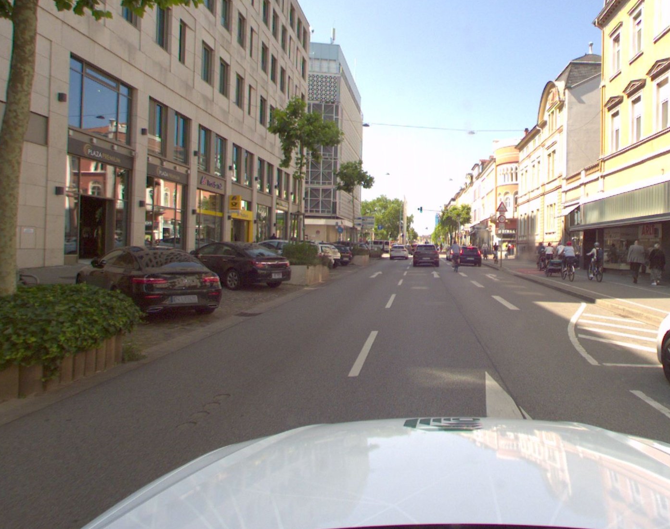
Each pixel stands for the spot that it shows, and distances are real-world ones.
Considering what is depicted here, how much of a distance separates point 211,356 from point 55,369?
5.79ft

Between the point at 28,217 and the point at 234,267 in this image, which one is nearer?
the point at 234,267

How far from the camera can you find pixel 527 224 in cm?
4325

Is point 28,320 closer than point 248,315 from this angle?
Yes

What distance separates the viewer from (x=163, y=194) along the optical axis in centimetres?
7334

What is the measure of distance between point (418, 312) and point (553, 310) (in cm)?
348

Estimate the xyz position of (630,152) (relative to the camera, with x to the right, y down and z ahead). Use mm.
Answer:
(14746, -5500, 20588)

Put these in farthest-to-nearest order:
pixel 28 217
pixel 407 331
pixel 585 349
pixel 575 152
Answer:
pixel 575 152
pixel 28 217
pixel 407 331
pixel 585 349

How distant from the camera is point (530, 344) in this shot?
6758 mm

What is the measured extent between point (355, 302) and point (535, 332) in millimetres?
5635

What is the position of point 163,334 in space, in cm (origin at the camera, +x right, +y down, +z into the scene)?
(-282, 118, 901)

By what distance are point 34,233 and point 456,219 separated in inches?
2210

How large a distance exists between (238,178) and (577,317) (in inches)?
1153

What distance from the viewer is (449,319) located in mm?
9231

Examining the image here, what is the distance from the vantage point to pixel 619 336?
24.2ft

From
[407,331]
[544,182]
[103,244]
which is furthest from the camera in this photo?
[544,182]

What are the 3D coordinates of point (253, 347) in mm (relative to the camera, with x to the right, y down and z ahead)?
(-1133, 1233, 7543)

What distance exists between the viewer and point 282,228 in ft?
152

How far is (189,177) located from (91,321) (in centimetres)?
2322

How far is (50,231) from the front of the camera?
18835 millimetres

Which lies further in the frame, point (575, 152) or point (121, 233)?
point (575, 152)

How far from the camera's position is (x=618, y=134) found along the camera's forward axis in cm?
2263

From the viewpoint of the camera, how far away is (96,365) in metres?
6.64
